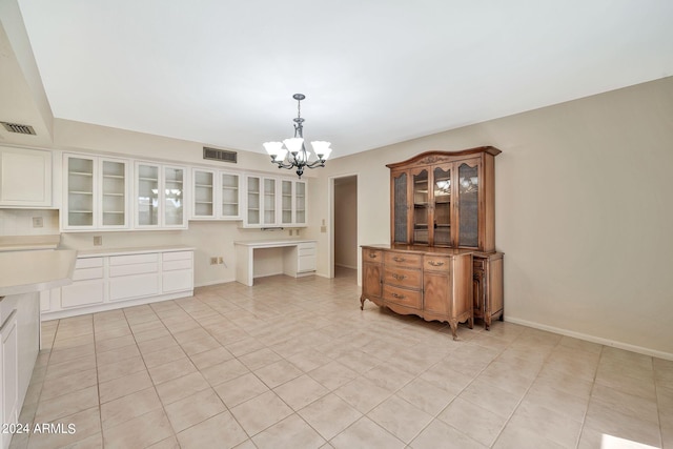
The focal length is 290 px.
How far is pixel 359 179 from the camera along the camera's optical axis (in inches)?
206

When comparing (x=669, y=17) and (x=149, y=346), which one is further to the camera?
(x=149, y=346)

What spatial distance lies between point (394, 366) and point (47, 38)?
356 centimetres

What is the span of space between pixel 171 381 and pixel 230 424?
0.77 meters

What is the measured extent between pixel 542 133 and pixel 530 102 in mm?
371

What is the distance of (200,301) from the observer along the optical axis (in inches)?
168

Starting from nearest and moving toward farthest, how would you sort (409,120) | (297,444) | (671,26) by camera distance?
(297,444) < (671,26) < (409,120)

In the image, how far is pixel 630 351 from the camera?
8.77 feet

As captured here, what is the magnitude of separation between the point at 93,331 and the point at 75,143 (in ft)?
7.74

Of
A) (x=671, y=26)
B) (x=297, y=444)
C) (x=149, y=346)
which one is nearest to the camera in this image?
(x=297, y=444)

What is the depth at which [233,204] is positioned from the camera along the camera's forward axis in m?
5.36

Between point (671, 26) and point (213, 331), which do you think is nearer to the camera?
point (671, 26)

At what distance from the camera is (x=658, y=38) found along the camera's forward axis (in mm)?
2023

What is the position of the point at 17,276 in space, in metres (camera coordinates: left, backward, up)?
(1.58, -1.43, -0.26)

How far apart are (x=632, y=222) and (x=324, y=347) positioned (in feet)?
10.2

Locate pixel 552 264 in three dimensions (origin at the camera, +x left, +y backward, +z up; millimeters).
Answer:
(-2356, -3146, -436)

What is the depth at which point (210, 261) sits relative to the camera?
5258 millimetres

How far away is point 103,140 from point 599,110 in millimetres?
5796

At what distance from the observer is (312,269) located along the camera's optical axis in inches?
244

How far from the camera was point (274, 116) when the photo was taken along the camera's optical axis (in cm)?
346

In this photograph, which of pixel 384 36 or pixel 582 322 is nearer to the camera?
pixel 384 36

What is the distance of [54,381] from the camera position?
220 cm

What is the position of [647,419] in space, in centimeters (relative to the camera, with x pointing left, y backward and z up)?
(-194, -180, -122)
